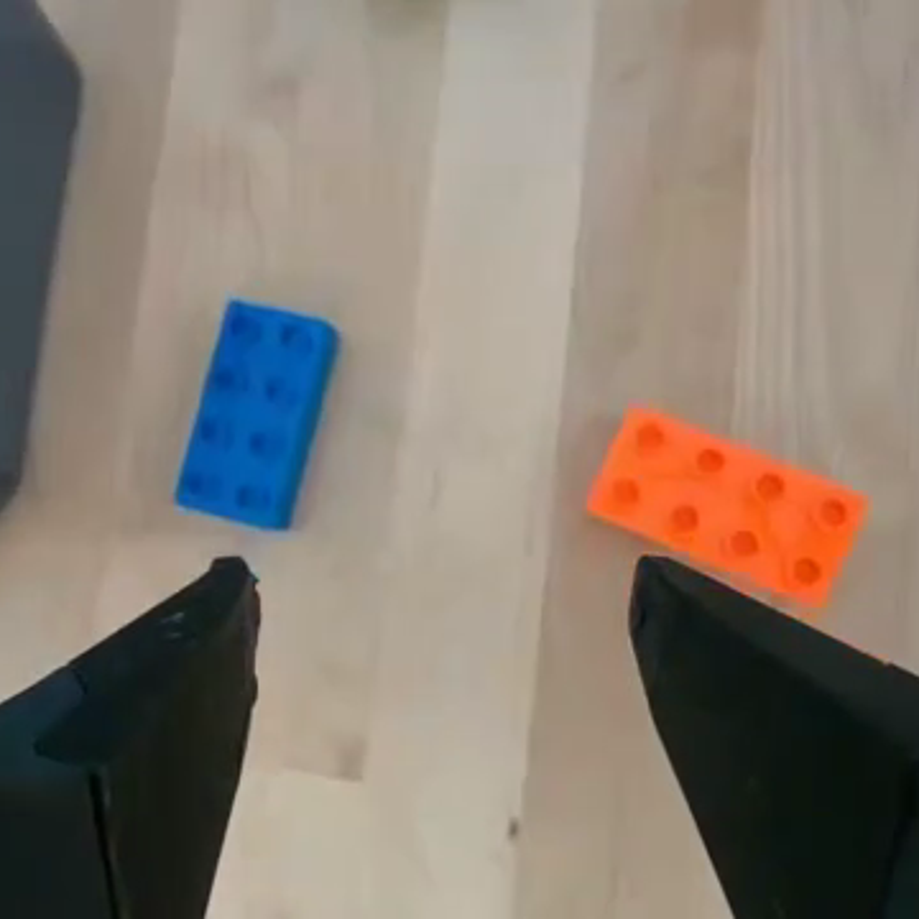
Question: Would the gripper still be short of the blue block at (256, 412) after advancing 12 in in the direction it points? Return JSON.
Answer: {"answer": false}

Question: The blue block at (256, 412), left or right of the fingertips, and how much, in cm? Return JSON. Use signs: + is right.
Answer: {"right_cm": -4.3}

